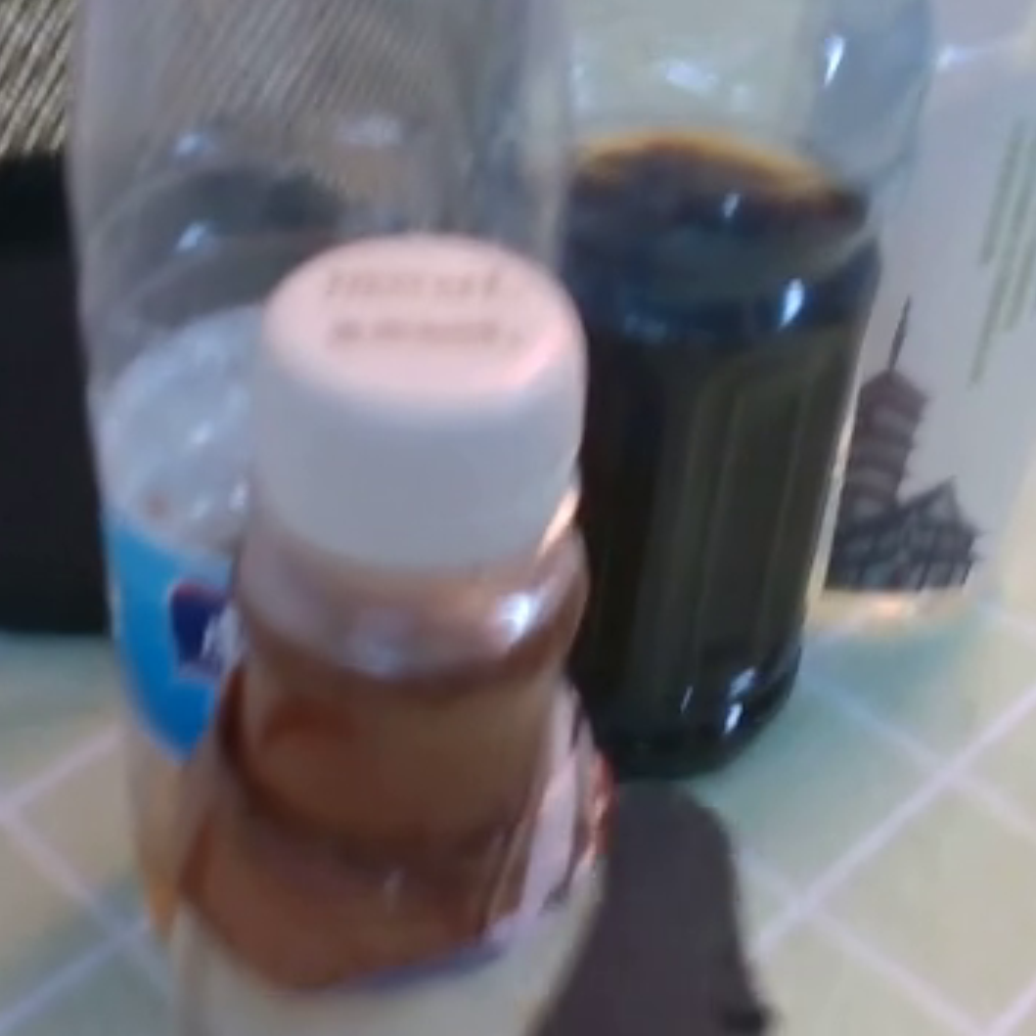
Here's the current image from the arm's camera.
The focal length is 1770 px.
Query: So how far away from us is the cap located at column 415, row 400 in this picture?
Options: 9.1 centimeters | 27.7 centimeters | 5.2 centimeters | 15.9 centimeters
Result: 15.9 centimeters
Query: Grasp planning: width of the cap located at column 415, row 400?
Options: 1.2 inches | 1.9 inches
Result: 1.2 inches
